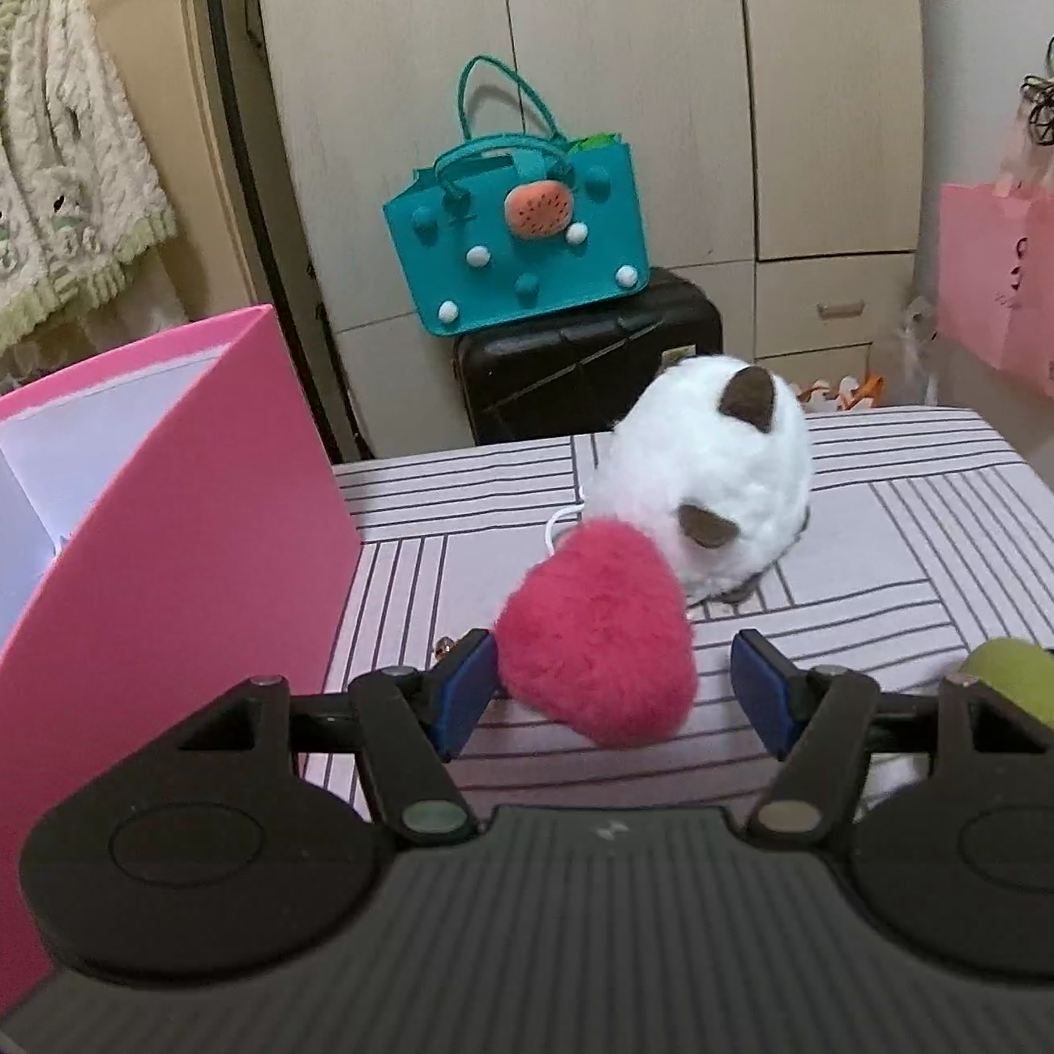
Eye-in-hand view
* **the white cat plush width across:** 68mm
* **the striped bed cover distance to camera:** 215mm
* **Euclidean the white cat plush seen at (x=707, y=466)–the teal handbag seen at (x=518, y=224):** 564mm
